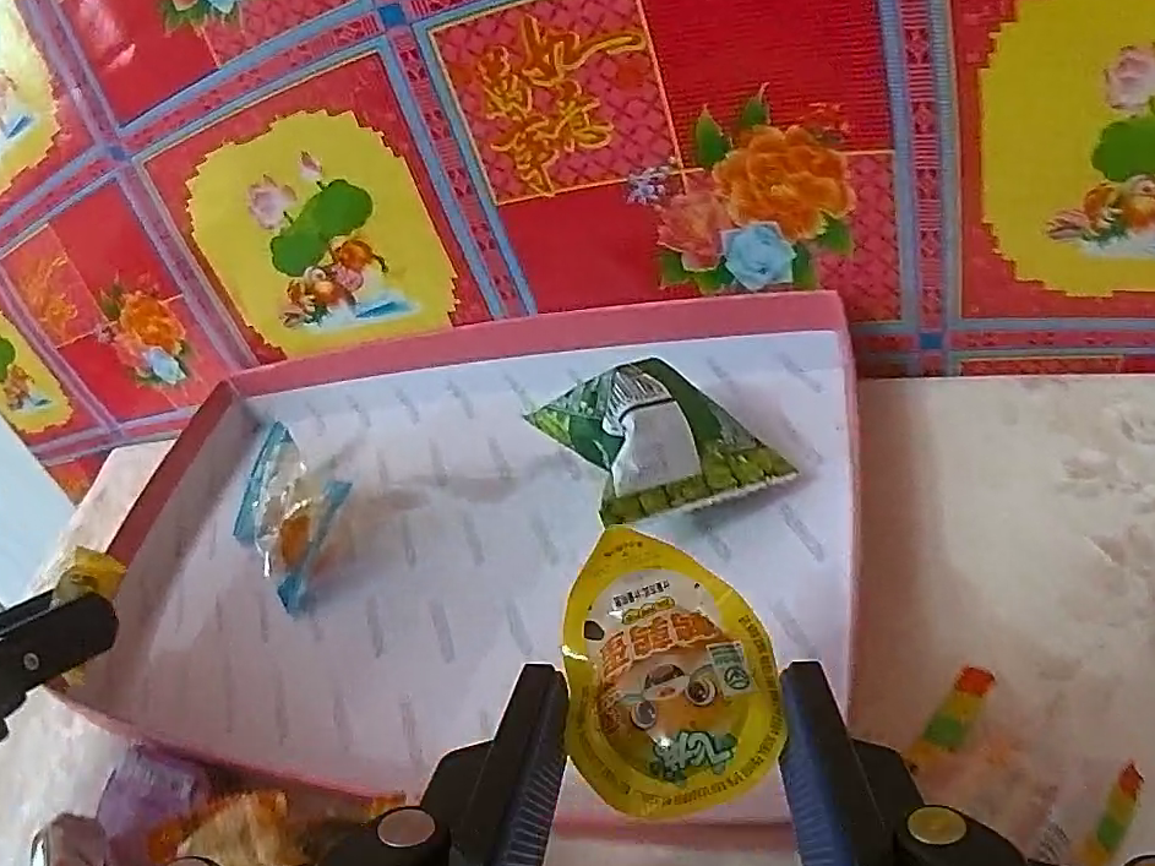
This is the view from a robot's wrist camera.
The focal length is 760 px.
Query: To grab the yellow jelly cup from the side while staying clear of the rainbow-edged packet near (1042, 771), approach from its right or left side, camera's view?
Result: left
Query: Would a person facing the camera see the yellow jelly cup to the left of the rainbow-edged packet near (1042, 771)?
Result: no
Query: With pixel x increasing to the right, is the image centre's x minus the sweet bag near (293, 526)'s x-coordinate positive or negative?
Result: positive
